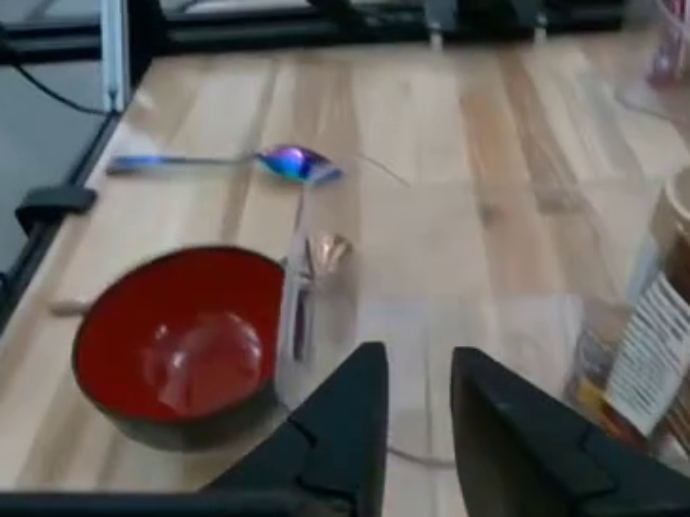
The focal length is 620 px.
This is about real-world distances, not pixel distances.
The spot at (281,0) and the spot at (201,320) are 0.528 m apart.
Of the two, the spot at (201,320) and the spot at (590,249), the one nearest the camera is the spot at (201,320).
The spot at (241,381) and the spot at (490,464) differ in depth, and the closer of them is the spot at (490,464).
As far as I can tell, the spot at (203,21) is 0.710 m from the camera.
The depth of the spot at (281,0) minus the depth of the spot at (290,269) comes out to 0.465 m.
